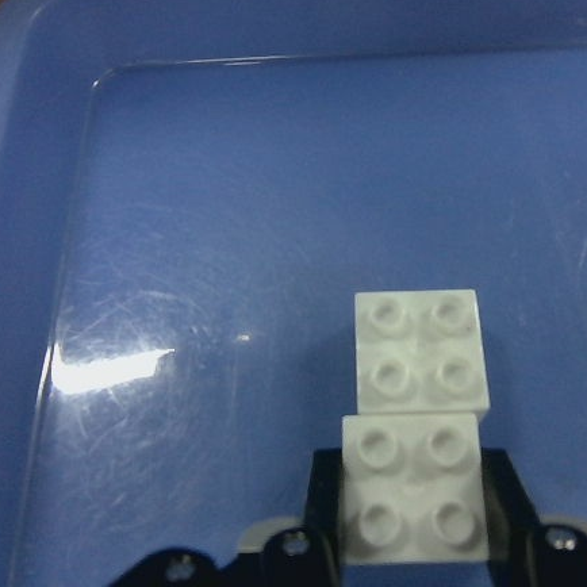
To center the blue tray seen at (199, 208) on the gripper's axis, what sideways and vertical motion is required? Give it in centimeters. 6.5 cm to the left / 7.2 cm up.
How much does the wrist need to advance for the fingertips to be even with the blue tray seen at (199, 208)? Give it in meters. Approximately 0.049 m.
